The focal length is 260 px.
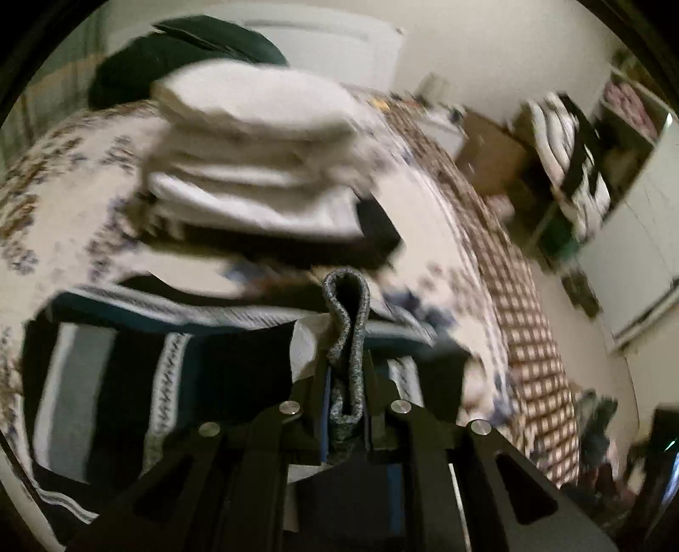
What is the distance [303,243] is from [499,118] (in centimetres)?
212.0

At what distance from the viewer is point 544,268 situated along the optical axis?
1548 millimetres

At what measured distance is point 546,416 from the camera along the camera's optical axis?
0.902 ft

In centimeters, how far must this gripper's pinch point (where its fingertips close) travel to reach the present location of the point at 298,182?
18.1

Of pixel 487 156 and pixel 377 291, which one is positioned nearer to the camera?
pixel 377 291

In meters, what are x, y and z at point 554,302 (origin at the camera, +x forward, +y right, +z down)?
(1.343, 1.481, 0.098)

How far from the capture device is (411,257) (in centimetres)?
36.4

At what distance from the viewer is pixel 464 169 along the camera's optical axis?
57.29 inches

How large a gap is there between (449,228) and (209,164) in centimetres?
40.0

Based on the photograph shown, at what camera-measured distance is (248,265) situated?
29.4cm

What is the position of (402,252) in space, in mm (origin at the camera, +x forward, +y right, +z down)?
(369, 90, -52)

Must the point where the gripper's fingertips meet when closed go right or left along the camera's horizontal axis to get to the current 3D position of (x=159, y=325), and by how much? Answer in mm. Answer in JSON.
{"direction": "left", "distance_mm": 168}

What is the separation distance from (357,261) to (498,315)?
0.235 metres

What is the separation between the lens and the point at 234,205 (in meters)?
0.230

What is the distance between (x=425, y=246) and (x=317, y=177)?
0.715 feet

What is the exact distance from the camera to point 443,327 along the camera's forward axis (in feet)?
0.997

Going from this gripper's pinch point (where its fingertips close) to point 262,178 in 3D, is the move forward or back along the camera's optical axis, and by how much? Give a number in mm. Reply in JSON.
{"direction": "forward", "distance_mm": 94}

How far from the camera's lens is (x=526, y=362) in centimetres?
32.4

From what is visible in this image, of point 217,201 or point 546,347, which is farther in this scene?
point 546,347

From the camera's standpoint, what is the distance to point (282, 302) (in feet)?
0.781

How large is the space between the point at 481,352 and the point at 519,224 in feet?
6.404

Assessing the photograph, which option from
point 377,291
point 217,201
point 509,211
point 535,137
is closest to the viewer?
point 217,201

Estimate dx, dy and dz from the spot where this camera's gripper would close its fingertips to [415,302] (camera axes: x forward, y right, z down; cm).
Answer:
(18.6, 9.4, -1.7)

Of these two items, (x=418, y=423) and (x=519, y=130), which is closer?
(x=418, y=423)

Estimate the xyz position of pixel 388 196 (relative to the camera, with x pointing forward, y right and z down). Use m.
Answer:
(0.472, 0.092, -0.176)

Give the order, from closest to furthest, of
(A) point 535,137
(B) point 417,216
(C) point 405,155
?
(B) point 417,216 → (C) point 405,155 → (A) point 535,137

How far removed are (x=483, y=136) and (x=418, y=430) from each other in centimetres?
179.7
